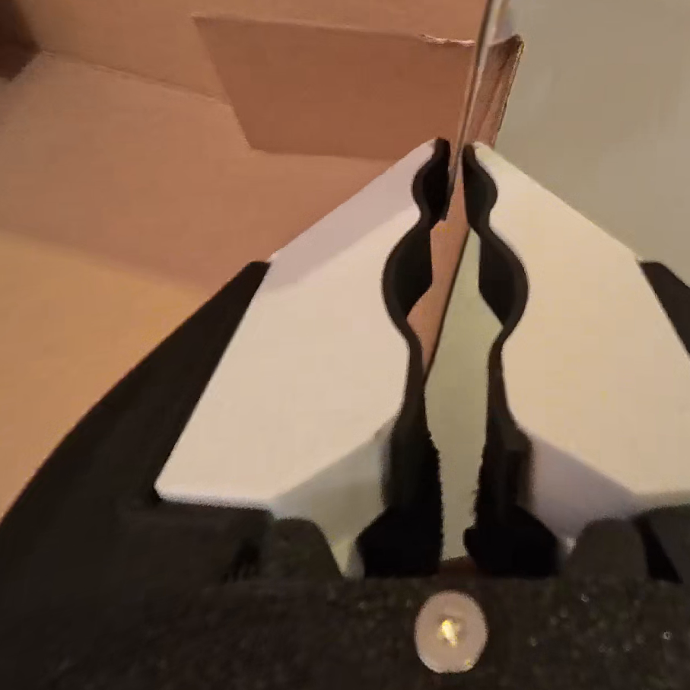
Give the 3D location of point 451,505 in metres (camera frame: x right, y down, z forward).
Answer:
(0.044, 0.058, 0.249)

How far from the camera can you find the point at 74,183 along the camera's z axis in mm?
282

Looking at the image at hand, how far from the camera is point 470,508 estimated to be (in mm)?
248

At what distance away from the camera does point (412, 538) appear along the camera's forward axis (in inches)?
9.72

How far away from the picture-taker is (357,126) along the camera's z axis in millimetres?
238

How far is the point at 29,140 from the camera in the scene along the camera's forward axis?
0.287 m

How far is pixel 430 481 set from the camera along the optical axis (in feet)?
0.818

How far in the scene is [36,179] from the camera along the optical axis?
28.3 centimetres

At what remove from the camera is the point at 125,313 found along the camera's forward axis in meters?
0.270

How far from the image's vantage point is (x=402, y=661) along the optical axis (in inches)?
2.14
